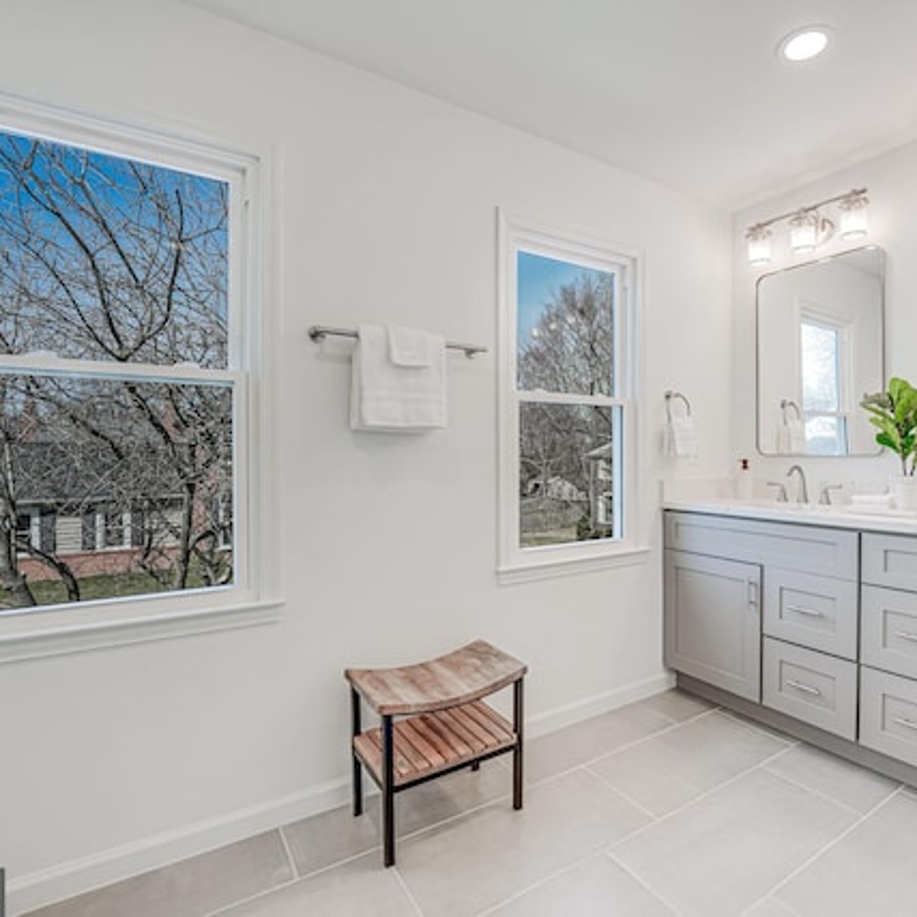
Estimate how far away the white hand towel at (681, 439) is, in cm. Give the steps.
Endpoints: (681, 414), (681, 459)
Actual size ~ 21.8 cm
Size in the image = 459 - 414 = 45 px
Focal length ~ 590 px
Depth = focal length * actual size / size in the image = 590 * 21.8 / 45 = 285.8 cm
